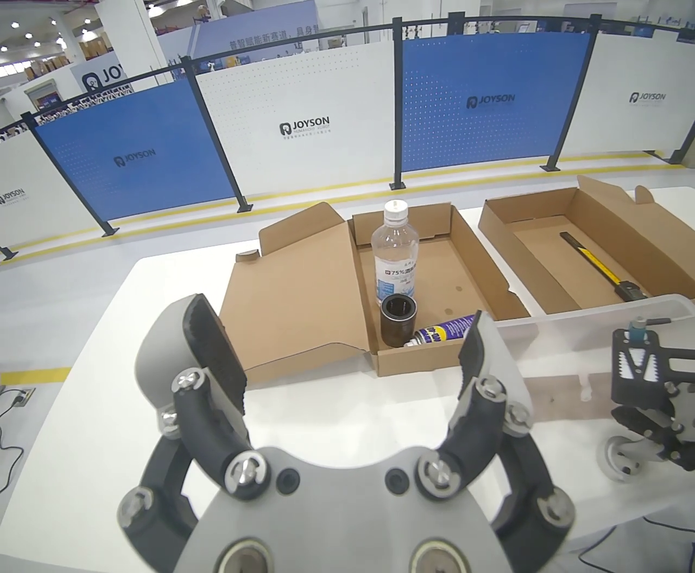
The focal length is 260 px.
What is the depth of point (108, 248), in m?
2.346
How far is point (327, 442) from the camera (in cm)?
32.4
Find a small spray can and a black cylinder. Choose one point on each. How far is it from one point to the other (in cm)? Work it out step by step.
Small spray can: at (440, 333), depth ≈ 35.5 cm
Black cylinder: at (398, 320), depth ≈ 34.7 cm
Offset in the image plane ≈ 6.2 cm
Depth offset = 35.5 - 34.7 = 0.8 cm
Straight-line distance = √(offset in the image plane² + depth offset²) = √(6.2² + 0.8²) = 6.3 cm
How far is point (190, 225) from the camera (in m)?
2.388
